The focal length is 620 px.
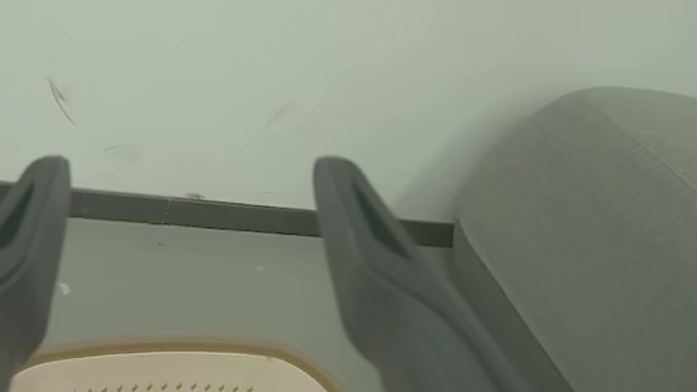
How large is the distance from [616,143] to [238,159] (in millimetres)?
395

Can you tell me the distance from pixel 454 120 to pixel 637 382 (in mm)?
331

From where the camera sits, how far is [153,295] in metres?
0.69

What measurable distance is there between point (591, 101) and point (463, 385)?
0.71 meters

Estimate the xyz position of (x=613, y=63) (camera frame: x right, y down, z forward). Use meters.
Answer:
(0.318, -0.164, 0.828)

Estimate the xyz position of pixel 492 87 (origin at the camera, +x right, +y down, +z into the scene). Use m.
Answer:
(0.170, -0.132, 0.796)

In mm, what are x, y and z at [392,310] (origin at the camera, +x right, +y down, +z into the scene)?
(5, 13, 80)

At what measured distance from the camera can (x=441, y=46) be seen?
725mm

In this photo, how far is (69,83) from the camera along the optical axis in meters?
0.60

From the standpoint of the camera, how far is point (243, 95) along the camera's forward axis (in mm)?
686

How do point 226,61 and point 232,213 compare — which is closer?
point 226,61

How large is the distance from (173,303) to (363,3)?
0.39m

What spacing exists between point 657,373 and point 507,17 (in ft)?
1.21

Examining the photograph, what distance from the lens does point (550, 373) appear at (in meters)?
0.73

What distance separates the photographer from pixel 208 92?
668mm

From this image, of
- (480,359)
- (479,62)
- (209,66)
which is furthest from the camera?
(479,62)

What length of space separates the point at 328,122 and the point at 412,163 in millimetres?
146

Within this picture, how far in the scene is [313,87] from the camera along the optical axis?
71.0 cm

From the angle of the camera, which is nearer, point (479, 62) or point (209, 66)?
point (209, 66)

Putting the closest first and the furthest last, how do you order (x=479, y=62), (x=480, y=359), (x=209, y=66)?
(x=480, y=359) < (x=209, y=66) < (x=479, y=62)

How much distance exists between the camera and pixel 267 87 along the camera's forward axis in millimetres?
690

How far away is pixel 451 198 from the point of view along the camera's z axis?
92.8 cm
